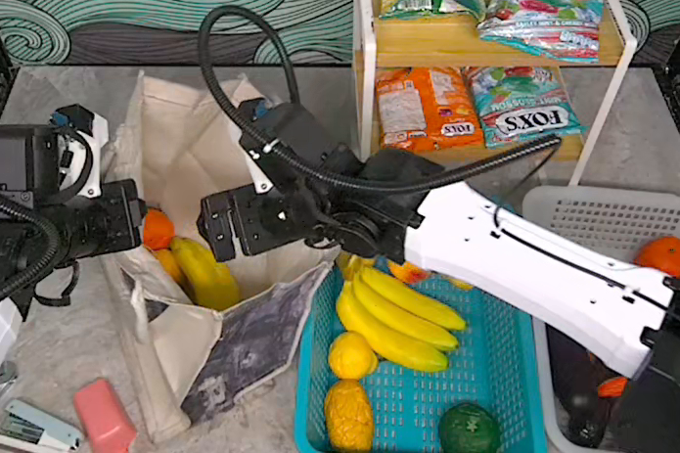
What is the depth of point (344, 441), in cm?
79.8
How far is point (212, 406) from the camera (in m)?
0.861
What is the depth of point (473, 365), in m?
0.906
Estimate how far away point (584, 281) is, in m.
0.485
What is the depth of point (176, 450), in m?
0.837
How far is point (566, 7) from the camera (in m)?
0.786
